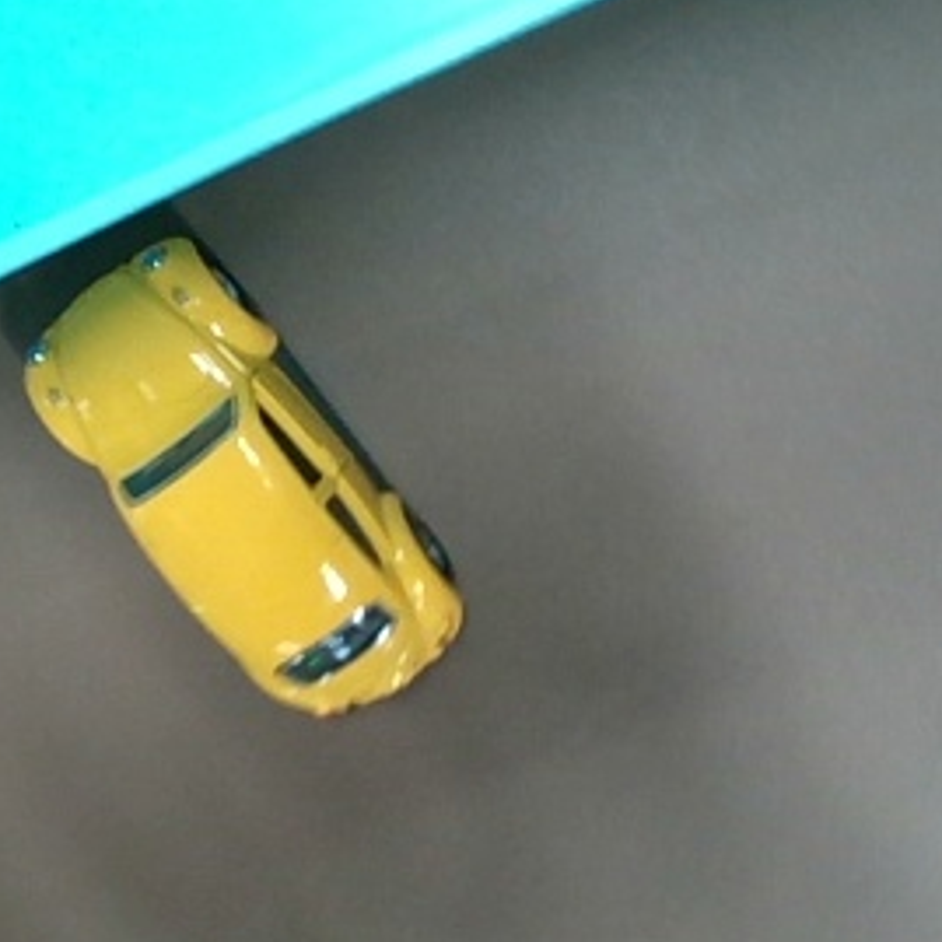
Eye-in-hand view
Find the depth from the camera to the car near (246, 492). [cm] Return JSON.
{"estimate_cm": 26.2}
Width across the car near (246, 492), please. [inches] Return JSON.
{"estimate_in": 2.0}
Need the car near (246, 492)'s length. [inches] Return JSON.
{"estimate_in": 4.1}
